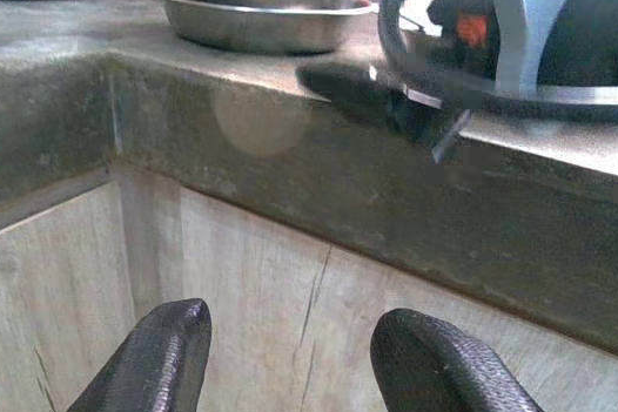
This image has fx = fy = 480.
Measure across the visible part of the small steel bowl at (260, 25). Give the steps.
Physical size ≈ 13.2 cm
Edge pixels: (172, 25), (351, 25)
Size in pixels = 351 − 172 = 179 px
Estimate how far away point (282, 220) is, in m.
0.308
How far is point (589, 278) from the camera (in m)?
0.218
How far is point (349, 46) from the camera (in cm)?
38.2
